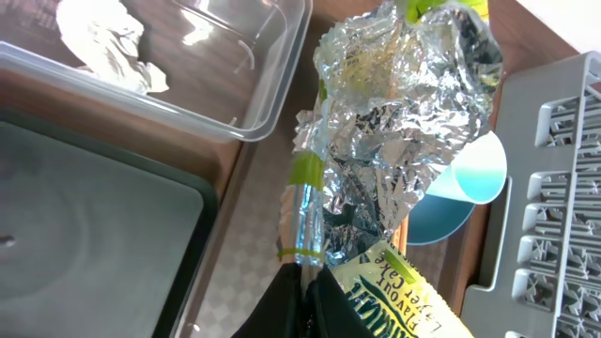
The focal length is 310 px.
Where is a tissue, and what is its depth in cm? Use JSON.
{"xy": [107, 38], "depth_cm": 22.7}
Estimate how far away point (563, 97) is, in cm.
37.9
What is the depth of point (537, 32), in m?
0.496
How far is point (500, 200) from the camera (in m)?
0.403
